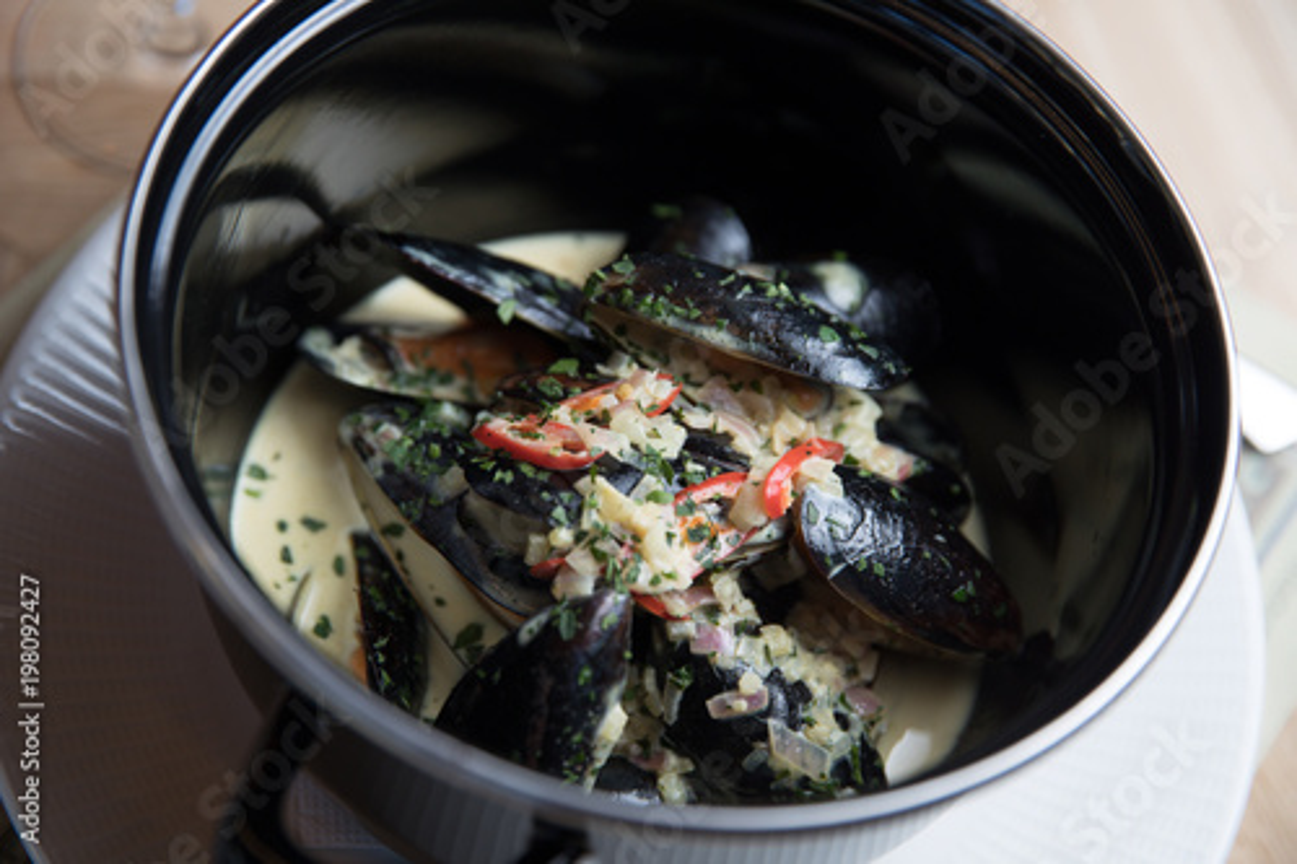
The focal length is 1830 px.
A ruler laid along the open mussel shell at (732, 320) would read about 62mm.
The object referred to as the red chili slice at (535, 442) is roughly 23mm long.
By my estimate, the open mussel shell at (732, 320) is 342mm from the camera.
The 3D distance between the open mussel shell at (732, 320) and the red chili slice at (535, 442) comes to 44mm.
